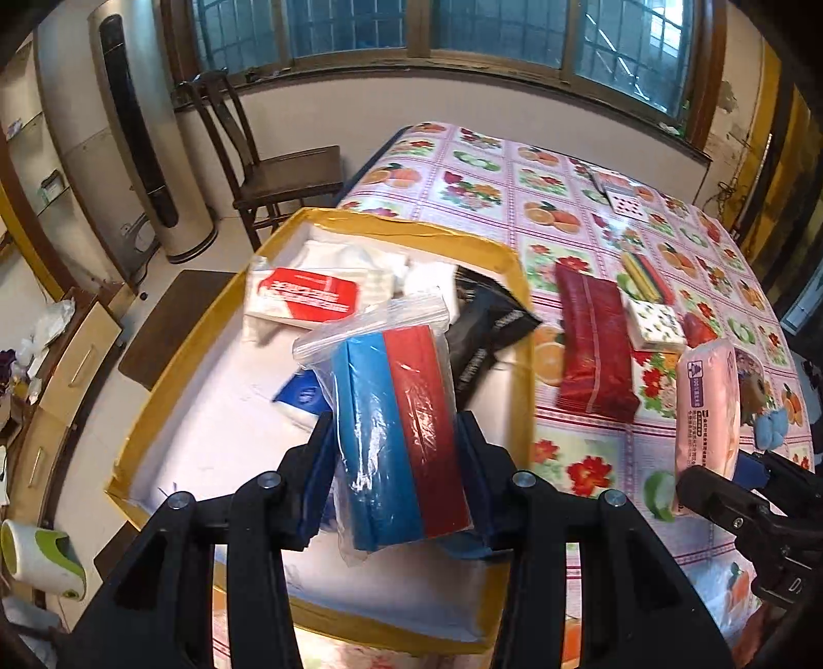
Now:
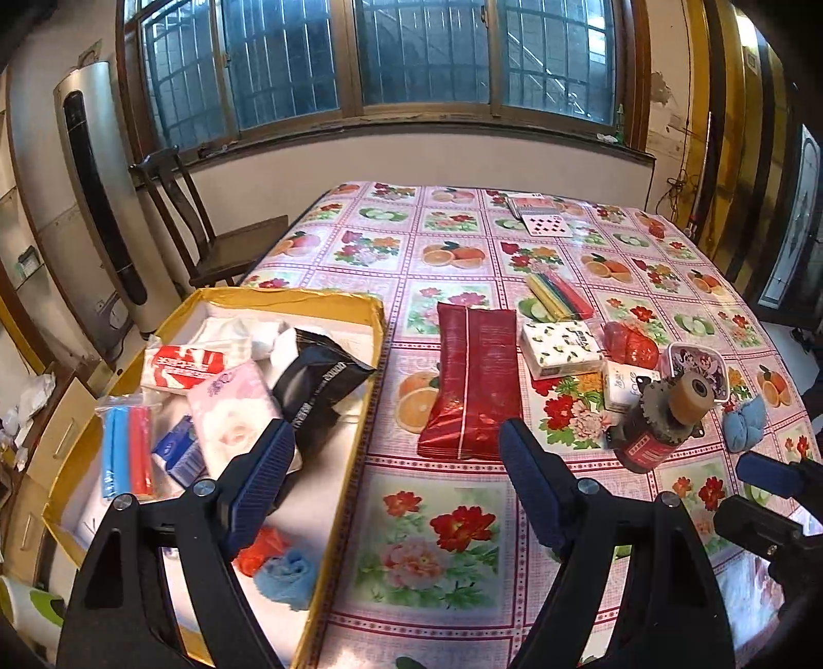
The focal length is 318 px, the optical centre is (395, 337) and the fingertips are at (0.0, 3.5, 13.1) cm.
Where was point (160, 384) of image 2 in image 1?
[272, 313]
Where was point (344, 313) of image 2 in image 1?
[474, 256]
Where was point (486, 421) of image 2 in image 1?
[613, 382]
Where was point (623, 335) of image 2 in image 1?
[699, 327]
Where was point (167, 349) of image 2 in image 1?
[285, 272]
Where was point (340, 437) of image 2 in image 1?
[489, 383]
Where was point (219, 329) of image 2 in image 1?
[334, 255]
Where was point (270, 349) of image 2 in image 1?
[402, 283]
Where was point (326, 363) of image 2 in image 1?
[502, 309]
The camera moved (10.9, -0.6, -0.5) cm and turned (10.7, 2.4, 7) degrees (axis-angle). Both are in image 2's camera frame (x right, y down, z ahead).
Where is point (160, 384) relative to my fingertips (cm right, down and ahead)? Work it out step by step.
Same point in image 1: (272, 313)
Lens distortion: too large to triangulate
Depth by eye ≈ 21.8 cm
Right of the camera ≈ -20.4 cm
Down from the camera ≈ 4.1 cm
Offset = (right, down, depth) − fingertips = (-20.4, 4.1, 21.8) − (0.0, 3.5, 13.1) = (-20.4, 0.6, 8.7) cm
Would closing now pinch that exact spot? no
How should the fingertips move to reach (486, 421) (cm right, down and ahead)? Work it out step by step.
Same point in image 1: (613, 382)
Lens distortion: too large to triangulate
Depth by eye ≈ 21.7 cm
Right of the camera ≈ 6.5 cm
Down from the camera ≈ 6.1 cm
Offset = (right, down, depth) − fingertips = (6.5, 6.1, 21.7) − (0.0, 3.5, 13.1) = (6.5, 2.6, 8.6) cm
Would closing now pinch that exact spot? no
